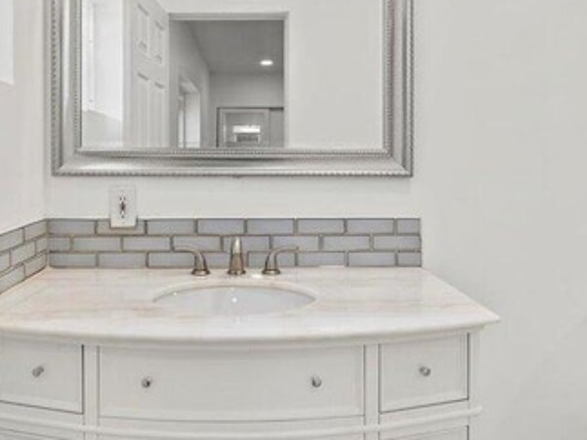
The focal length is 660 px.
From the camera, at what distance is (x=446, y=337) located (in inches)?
58.7

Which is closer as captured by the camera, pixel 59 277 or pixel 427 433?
pixel 427 433

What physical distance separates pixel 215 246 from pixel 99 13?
0.79 metres

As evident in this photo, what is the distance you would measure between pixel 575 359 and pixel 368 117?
3.13 ft

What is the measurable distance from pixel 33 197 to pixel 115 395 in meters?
0.74

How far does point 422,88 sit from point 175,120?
75cm

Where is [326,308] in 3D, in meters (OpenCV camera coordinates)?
(0.07, 0.20, 1.56)

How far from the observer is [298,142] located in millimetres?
1996

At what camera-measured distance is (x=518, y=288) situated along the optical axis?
2.07m

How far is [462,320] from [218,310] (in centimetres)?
68

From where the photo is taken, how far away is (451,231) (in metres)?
2.04

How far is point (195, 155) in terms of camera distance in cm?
197

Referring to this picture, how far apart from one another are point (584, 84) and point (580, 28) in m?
0.17

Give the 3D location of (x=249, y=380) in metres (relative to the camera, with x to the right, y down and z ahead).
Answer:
(-0.09, 0.32, 1.38)

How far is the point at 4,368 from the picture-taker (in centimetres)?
143

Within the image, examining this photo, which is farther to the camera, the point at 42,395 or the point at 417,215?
the point at 417,215

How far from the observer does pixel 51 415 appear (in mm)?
1405

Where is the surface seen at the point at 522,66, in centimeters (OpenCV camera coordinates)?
(68, -46, 199)

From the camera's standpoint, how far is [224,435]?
1.37m

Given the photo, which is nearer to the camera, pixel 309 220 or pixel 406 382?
pixel 406 382

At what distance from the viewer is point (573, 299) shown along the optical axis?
6.82 feet
